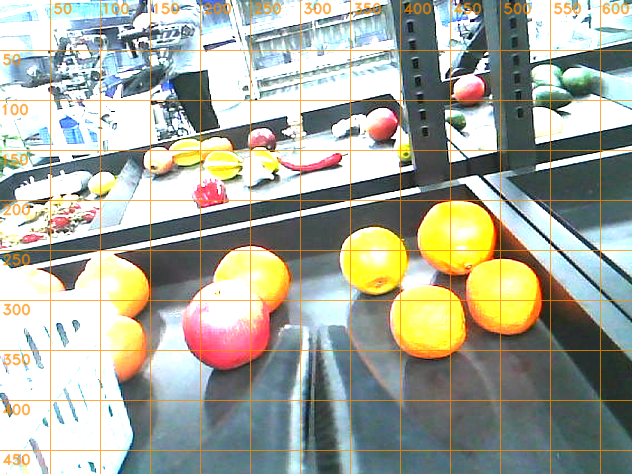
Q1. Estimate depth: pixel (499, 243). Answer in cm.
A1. Maybe 66.8 centimeters.

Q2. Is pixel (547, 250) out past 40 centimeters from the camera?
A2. Yep.

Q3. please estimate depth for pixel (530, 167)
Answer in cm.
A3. About 80.1 centimeters.

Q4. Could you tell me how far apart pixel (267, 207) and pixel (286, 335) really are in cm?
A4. The distance is about 80.8 centimeters.

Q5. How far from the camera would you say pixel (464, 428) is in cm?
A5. Pixel (464, 428) sits about 46.5 centimeters away.

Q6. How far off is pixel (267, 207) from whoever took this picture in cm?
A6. I'd estimate 91.1 centimeters.

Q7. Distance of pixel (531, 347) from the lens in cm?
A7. Estimated at 54.2 centimeters.

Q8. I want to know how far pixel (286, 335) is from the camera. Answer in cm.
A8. That's 10.9 centimeters.

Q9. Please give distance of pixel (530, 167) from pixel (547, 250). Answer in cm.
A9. About 26.9 centimeters.

